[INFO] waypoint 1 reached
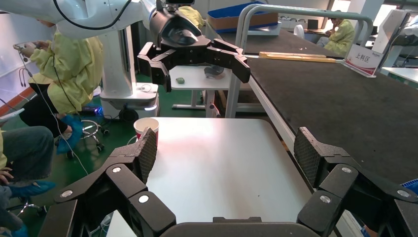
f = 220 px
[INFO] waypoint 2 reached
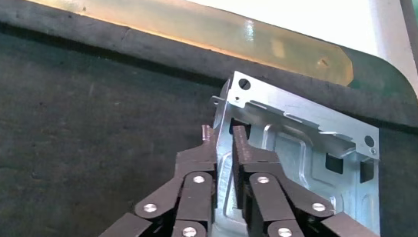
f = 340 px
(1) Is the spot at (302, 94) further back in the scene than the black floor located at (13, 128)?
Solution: yes
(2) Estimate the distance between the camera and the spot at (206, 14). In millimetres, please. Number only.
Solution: 259
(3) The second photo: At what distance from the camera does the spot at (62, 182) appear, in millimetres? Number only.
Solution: 174
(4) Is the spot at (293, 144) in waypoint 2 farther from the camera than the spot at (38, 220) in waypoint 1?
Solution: no
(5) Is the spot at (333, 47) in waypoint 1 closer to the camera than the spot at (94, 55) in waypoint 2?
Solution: no
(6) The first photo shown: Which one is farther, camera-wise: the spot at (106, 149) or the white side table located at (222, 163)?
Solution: spot at (106, 149)
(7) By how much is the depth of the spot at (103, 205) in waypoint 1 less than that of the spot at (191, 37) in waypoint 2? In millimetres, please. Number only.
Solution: 145
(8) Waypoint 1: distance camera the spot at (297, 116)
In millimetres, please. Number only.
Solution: 592
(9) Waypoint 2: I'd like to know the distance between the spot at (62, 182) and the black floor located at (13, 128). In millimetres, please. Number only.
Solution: 40
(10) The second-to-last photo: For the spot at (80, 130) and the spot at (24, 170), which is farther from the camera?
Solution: spot at (80, 130)
